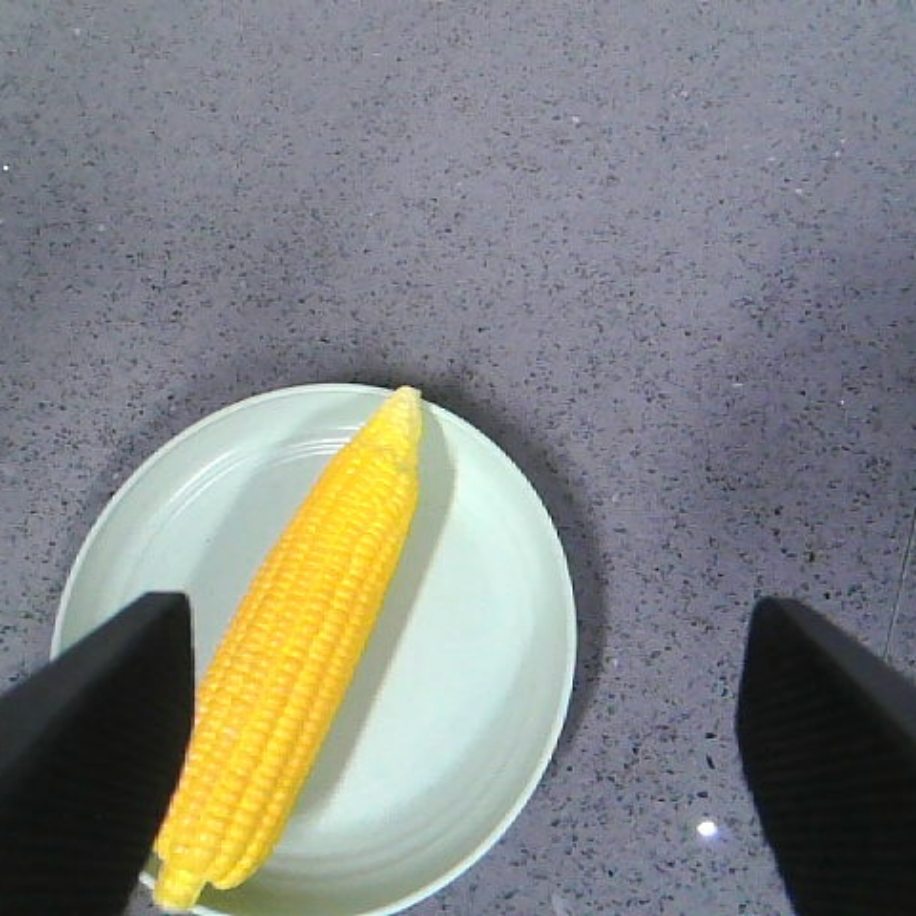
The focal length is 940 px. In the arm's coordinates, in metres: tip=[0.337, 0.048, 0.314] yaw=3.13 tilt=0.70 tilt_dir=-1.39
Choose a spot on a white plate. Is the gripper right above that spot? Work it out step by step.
White plate: pixel (439, 745)
Where the gripper would land: (556, 716)
Gap right in the image ≈ -0.043 m
Gap up in the image ≈ -0.010 m
Image right, in the arm's axes = (cos(yaw), sin(yaw)) = (cos(3.13), sin(3.13)) = (-1.000, 0.012)
Image up, in the arm's axes = (-sin(yaw), cos(yaw)) = (-0.012, -1.000)
Move = gap right × image right + gap up × image up = -0.043 × (-1.000, 0.012) + (-0.010) × (-0.012, -1.000) = (0.043, 0.009) m
Goal = tip + move = (0.337, 0.048) + (0.043, 0.009) = (0.380, 0.057) m
Distance to move = √(0.043² + 0.009²) = 0.044 m
Lined up (within 0.02 m)? 0.044 ≥ 0.02, so no
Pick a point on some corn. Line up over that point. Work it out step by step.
Corn: pixel (287, 659)
Where the gripper would land: (556, 716)
Gap right in the image ≈ -0.088 m
Gap up in the image ≈ 0.017 m
Image right, in the arm's axes = (cos(yaw), sin(yaw)) = (cos(3.13), sin(3.13)) = (-1.000, 0.012)
Image up, in the arm's axes = (-sin(yaw), cos(yaw)) = (-0.012, -1.000)
Move = gap right × image right + gap up × image up = -0.088 × (-1.000, 0.012) + 0.017 × (-0.012, -1.000) = (0.088, -0.018) m
Goal = tip + move = (0.337, 0.048) + (0.088, -0.018) = (0.425, 0.030) m
Distance to move = √(0.088² + (-0.018)²) = 0.090 m
Already lined up (within 0.02 m)? 0.090 ≥ 0.02, so no
